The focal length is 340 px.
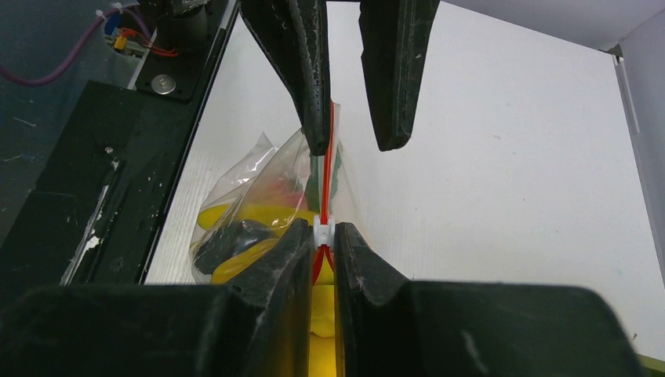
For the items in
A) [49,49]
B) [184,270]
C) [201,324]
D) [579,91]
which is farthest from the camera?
[579,91]

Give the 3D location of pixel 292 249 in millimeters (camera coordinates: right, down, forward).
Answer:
(-12, 19, 106)

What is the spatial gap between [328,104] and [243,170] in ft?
1.070

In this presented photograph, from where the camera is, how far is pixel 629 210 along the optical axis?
53.5 cm

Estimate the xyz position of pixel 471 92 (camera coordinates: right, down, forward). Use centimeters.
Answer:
(23.3, -15.5, 55.2)

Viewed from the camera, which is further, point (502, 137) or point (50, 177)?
point (502, 137)

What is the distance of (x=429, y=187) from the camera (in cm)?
47.3

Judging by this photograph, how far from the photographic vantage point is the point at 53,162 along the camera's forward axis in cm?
37.8

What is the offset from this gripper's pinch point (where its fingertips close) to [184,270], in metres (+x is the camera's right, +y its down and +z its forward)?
(-0.158, 0.074, 0.222)

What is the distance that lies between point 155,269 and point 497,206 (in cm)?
45.1

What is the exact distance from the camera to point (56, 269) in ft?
1.125

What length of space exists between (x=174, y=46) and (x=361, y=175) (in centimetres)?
30.2

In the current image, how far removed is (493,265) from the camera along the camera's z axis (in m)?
0.451

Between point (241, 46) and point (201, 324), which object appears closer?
point (201, 324)

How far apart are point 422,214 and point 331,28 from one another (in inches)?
12.79

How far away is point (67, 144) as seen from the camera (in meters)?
0.388

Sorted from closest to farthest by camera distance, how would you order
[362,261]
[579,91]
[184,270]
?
[362,261], [184,270], [579,91]

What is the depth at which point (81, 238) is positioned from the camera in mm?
358

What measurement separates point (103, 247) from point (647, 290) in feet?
2.369

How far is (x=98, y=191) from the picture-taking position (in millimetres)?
378

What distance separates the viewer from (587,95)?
0.612m

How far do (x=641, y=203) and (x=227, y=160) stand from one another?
652 mm

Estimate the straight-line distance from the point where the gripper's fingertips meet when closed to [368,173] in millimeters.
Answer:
317

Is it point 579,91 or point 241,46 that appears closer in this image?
point 241,46

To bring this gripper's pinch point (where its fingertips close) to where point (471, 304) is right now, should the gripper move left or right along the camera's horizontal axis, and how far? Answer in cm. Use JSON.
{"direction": "right", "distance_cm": 1.6}

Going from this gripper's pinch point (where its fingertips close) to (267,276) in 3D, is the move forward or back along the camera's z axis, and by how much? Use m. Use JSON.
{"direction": "back", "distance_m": 0.066}

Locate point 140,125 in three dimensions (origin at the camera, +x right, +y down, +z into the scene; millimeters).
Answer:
(-234, -76, 415)
